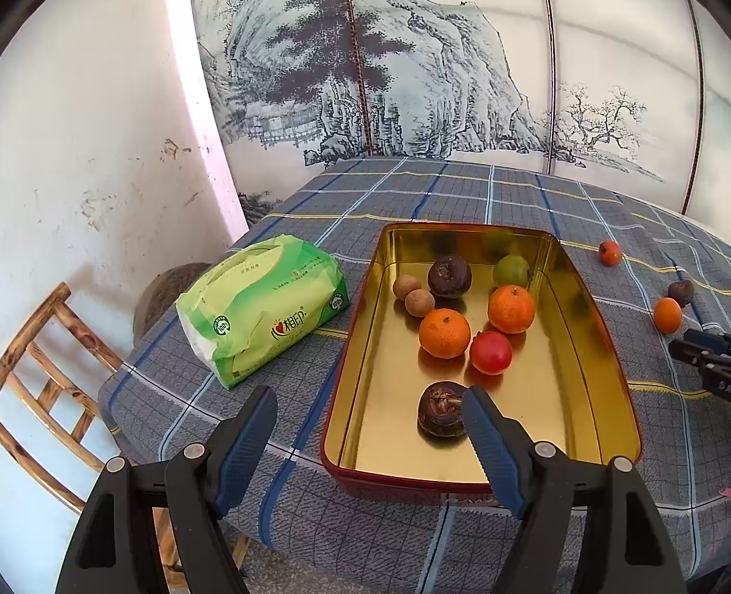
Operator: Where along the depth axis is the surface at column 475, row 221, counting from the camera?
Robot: It's about 37.8 cm away.
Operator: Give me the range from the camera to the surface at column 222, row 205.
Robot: Close to 98.6 cm.
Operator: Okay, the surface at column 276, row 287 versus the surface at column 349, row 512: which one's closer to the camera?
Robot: The surface at column 349, row 512 is closer to the camera.
